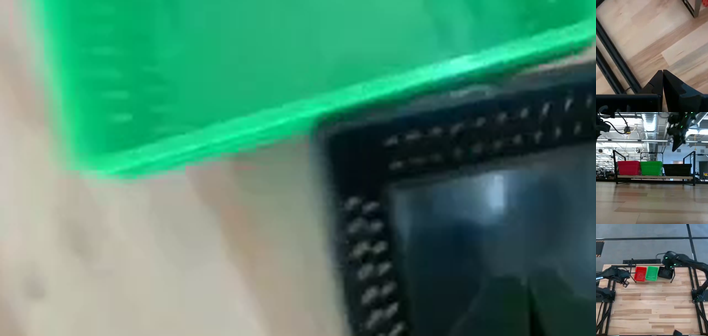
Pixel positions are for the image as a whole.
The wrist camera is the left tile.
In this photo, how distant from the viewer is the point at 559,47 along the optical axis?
22.7 centimetres

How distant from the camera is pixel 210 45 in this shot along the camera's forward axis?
0.321 m

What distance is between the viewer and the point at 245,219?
12.39 inches

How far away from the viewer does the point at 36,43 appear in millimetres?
344

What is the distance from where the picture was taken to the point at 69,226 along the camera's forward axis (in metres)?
0.329

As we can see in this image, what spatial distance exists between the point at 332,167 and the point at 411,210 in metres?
0.051

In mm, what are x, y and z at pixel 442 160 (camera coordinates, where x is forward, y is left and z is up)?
(284, -59, 3)

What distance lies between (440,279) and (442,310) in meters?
0.013

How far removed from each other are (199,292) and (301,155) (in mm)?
72

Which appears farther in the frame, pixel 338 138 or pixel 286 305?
pixel 286 305

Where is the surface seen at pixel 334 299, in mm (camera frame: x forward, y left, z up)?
(303, -16, -55)

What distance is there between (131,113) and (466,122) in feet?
0.409

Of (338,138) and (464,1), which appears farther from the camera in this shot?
(464,1)

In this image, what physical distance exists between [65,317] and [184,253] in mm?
56

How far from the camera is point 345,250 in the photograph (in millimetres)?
260

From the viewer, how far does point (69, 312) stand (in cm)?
32.4

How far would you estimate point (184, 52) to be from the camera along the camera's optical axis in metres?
0.322

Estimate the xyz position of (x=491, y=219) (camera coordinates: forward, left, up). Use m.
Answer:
(0.286, -0.079, -0.021)

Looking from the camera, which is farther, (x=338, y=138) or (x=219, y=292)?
(x=219, y=292)

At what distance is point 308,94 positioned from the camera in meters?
0.308

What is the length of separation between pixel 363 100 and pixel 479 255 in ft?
0.297
